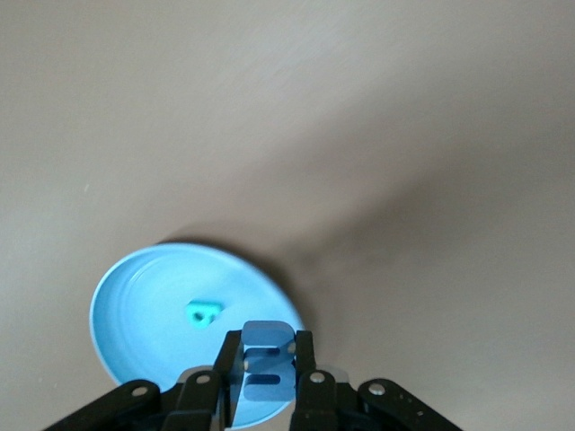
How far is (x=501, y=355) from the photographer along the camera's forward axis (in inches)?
11.67

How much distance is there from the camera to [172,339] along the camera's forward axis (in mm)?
332

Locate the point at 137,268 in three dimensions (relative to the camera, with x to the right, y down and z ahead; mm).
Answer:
(-132, 42, 301)

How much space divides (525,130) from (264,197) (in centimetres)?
19.1

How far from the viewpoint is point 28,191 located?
30.4cm

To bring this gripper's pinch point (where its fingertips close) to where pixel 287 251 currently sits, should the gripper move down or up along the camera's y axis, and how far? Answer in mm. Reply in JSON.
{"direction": "up", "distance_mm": 35}

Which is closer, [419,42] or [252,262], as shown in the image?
[419,42]

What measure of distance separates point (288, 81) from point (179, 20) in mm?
87

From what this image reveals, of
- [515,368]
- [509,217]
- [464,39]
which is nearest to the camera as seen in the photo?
[464,39]

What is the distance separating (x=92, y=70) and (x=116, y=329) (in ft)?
0.746

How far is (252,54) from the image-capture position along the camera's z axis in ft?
0.796

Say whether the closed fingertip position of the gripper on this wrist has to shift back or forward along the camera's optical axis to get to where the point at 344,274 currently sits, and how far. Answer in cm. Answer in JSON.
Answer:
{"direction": "forward", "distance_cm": 12.6}

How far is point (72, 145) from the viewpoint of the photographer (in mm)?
284

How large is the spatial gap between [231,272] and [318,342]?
0.104 m

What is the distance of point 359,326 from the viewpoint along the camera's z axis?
305 millimetres

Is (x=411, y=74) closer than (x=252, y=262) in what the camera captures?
Yes

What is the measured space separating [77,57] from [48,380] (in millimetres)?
341

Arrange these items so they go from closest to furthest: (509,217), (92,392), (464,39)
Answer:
(464,39)
(509,217)
(92,392)

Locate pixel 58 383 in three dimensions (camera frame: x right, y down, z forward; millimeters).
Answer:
(-256, 182, 382)

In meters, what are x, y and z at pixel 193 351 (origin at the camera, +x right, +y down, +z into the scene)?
(-0.093, 0.127, 0.333)

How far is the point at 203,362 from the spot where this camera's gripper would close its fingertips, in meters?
0.201

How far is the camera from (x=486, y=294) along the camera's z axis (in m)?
0.280

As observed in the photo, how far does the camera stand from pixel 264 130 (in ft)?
0.851

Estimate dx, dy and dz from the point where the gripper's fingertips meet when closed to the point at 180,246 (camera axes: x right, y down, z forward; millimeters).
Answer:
(-76, -41, 108)

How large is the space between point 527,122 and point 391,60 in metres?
0.102

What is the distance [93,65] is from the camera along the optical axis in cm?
25.9
